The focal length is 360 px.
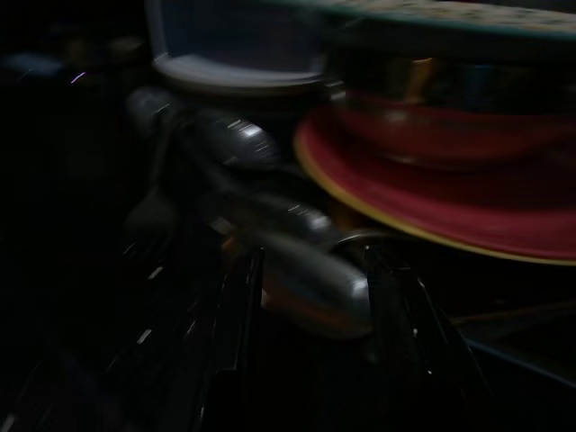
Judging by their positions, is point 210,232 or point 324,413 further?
point 210,232

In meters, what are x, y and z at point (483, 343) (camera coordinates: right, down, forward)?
(0.068, 0.044, 0.124)

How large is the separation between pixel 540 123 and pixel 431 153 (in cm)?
5.0

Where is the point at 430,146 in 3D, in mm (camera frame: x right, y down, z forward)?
(73, -37, 184)

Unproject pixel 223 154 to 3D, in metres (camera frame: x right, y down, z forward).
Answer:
(-0.040, -0.039, 0.222)

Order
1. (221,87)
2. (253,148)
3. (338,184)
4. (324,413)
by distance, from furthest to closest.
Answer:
1. (221,87)
2. (253,148)
3. (338,184)
4. (324,413)

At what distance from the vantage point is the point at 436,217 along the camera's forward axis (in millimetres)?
165

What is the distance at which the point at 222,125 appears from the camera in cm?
23.0

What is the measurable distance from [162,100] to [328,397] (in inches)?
10.32

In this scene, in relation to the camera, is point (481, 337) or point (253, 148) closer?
point (481, 337)

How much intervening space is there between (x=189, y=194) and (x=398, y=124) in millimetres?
117

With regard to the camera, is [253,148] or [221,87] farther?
[221,87]

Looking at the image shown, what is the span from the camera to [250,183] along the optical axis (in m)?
0.197

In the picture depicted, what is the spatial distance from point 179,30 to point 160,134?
0.191m

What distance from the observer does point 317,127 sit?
215 mm

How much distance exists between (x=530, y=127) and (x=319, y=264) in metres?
0.126

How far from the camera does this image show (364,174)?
19.3cm

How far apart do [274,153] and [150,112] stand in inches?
4.74

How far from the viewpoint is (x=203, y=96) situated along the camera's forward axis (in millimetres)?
344

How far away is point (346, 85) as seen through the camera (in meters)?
0.182

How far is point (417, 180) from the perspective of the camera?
0.199m

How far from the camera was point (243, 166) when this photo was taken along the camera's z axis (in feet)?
0.712

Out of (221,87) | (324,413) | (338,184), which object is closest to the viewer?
(324,413)
